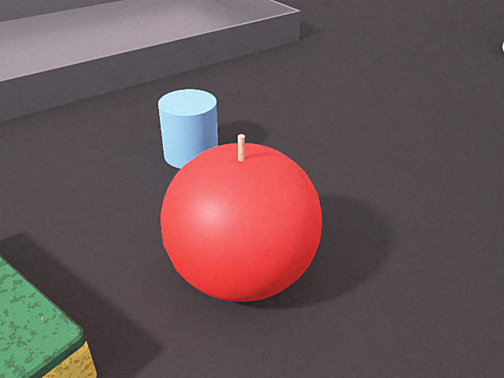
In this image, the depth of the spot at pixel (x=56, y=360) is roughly 0.157 m.
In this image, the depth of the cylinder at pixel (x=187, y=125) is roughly 0.270 m.
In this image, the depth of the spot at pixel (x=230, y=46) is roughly 0.414 m.
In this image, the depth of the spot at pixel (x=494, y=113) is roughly 0.348 m.
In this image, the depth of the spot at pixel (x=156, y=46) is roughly 0.373 m.
